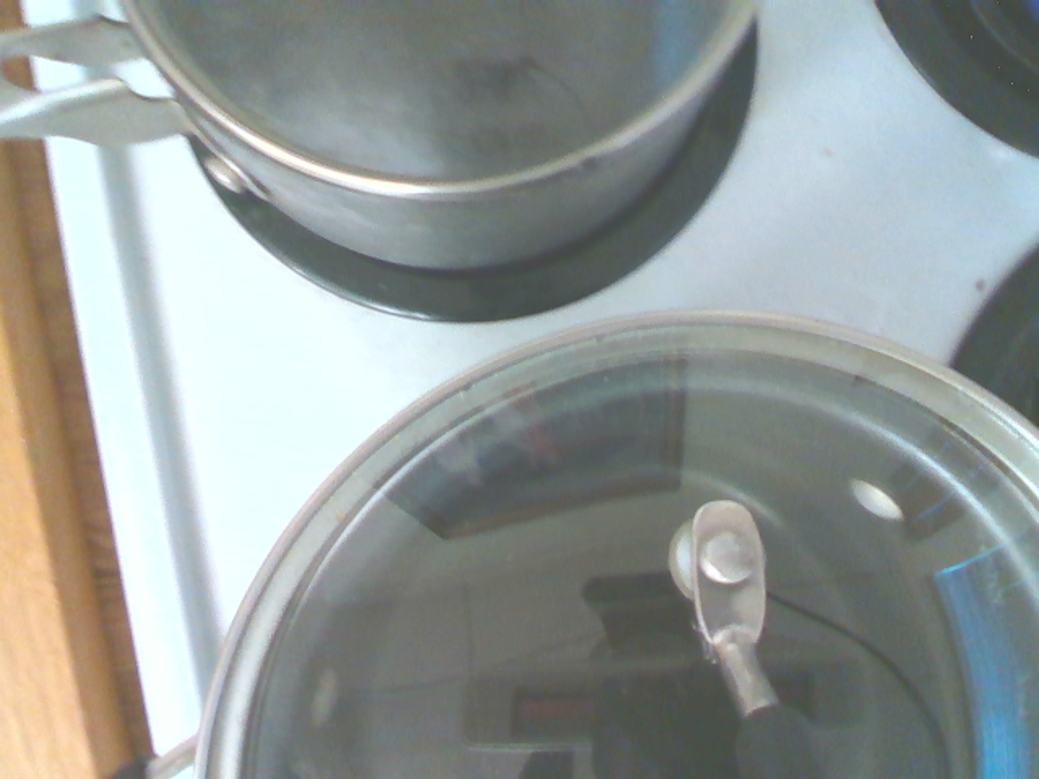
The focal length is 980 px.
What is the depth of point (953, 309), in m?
0.341
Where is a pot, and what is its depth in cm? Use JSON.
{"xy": [341, 125], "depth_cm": 24.0}
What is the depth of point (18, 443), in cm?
30.3
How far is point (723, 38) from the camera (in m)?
0.242
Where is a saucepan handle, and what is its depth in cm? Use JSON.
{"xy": [103, 112], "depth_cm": 26.2}
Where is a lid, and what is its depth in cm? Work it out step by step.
Position in the image: (333, 93)
Edges: (179, 90), (697, 90)
Size in the image = 697 - 179 = 518 px
Real size ~ 12.3 cm
Depth = focal length * real size / size in the image = 980 * 12.3 / 518 = 23.3 cm
